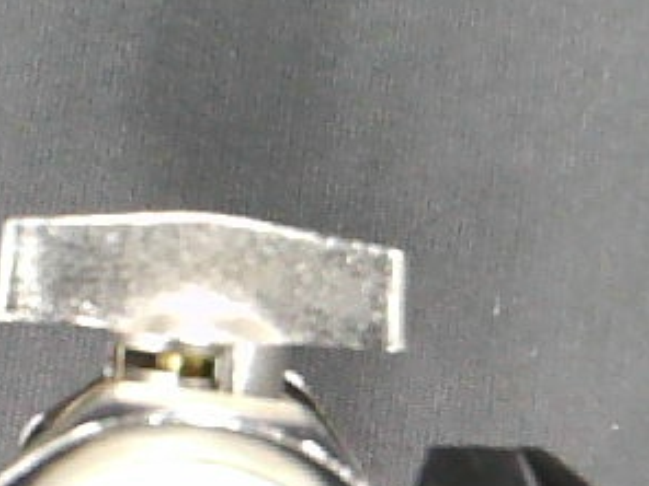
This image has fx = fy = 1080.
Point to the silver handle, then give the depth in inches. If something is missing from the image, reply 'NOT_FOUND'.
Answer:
(200, 283), 4.5 inches
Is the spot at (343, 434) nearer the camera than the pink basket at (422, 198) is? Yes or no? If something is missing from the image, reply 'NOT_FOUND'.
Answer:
NOT_FOUND
